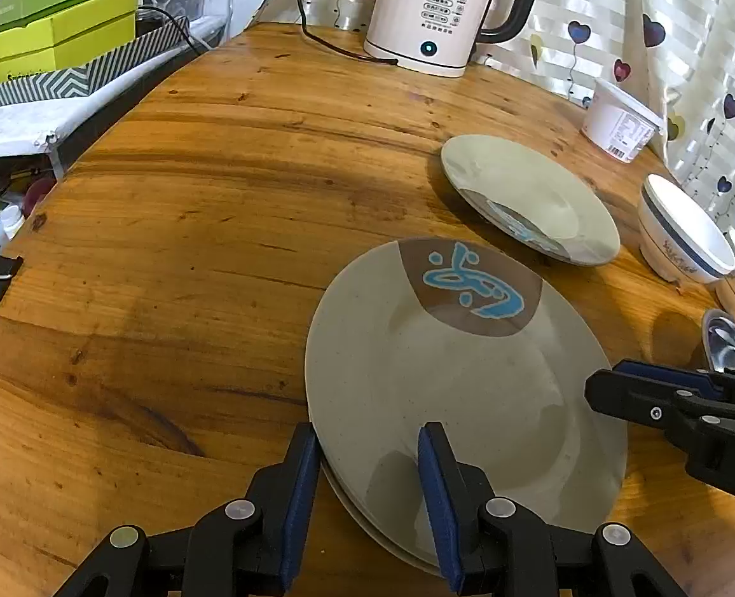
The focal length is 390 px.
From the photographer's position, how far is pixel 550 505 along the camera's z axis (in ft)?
0.404

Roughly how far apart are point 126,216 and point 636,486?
319 mm

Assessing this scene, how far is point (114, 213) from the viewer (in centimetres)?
19.2

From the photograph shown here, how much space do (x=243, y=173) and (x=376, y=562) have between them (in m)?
0.225

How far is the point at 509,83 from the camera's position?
0.532m

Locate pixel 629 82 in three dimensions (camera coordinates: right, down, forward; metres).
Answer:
(0.520, -0.450, 0.565)

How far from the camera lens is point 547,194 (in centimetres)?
28.2

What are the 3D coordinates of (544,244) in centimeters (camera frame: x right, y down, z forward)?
(10.7, -3.5, 22.0)

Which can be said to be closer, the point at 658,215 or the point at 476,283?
the point at 476,283

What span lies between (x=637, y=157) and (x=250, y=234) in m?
0.625

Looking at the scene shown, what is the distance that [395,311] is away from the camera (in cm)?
15.9

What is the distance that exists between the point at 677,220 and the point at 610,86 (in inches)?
11.82

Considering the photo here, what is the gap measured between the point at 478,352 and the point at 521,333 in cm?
2.8

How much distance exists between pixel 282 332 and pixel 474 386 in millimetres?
85

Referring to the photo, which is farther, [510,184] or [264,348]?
[510,184]

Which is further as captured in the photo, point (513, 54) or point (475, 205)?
point (513, 54)

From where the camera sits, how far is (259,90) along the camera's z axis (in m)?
0.318

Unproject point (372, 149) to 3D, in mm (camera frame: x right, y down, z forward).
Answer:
(4, -112, 279)

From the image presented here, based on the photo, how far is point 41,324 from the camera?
14.1 centimetres

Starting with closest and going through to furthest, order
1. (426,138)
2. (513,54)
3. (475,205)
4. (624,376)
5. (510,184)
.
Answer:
(624,376), (475,205), (510,184), (426,138), (513,54)

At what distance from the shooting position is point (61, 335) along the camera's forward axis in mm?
141

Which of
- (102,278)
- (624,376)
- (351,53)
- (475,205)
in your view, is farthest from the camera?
(351,53)

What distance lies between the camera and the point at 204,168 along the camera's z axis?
23.1 cm
